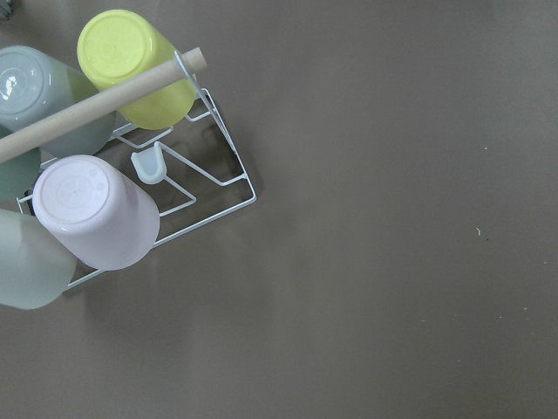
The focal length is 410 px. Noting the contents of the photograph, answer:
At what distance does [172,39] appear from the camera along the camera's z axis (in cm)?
45.2

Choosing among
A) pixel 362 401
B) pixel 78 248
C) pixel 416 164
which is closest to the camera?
pixel 78 248

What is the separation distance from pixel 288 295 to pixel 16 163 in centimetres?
26.6

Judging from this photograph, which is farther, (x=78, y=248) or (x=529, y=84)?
(x=529, y=84)

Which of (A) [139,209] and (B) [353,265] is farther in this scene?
(B) [353,265]

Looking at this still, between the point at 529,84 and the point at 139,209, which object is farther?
the point at 529,84

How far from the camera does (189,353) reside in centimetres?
40.3

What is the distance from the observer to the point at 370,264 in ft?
1.332

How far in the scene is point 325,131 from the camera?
0.428 meters

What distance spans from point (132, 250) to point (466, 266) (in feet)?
1.025

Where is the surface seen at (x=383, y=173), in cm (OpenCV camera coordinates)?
(10.7, -4.0, 41.8)

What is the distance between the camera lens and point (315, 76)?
43.7cm

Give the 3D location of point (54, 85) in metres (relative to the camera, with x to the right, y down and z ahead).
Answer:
(-0.158, -0.089, 0.284)

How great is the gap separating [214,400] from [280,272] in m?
0.138

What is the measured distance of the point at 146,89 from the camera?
0.262 m

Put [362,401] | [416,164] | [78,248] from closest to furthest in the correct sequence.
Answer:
[78,248] < [362,401] < [416,164]

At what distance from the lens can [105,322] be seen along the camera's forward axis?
0.412 m

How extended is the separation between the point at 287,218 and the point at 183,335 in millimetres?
157

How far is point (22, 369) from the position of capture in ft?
1.342

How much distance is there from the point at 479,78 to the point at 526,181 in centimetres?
11.7

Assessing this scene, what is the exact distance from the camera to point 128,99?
26.3 centimetres

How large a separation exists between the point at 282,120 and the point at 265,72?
0.192ft

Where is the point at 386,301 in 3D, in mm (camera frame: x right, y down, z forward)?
(106, 88, 400)
